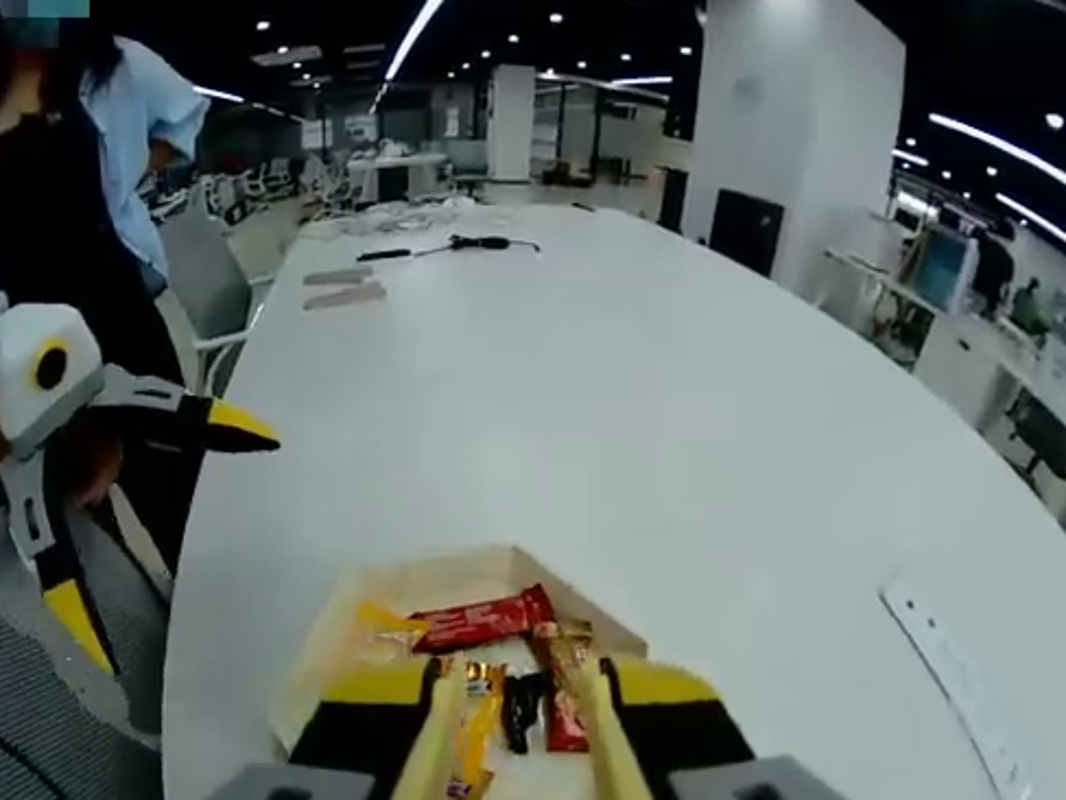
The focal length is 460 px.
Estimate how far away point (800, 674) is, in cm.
25.9
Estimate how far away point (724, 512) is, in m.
0.383
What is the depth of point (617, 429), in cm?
46.8
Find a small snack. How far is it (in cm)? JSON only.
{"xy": [457, 628], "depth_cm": 26.9}
